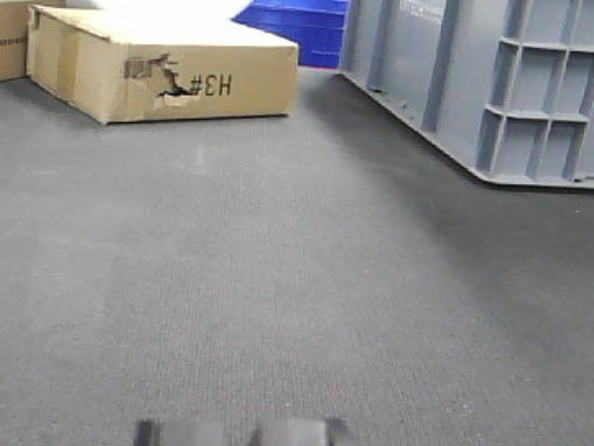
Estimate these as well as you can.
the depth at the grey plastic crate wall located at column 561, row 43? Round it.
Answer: That's 29 in.
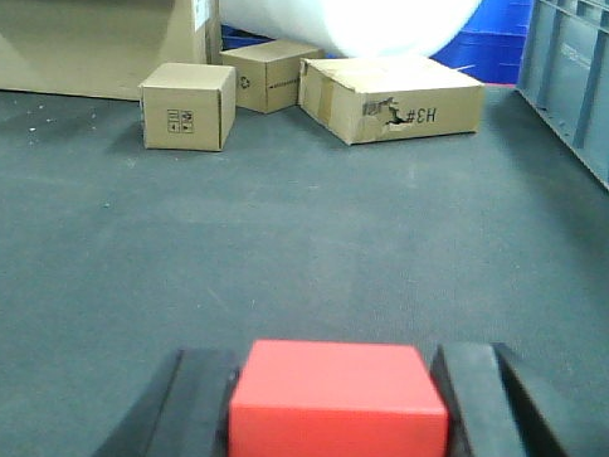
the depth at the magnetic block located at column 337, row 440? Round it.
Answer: That's 4 in.
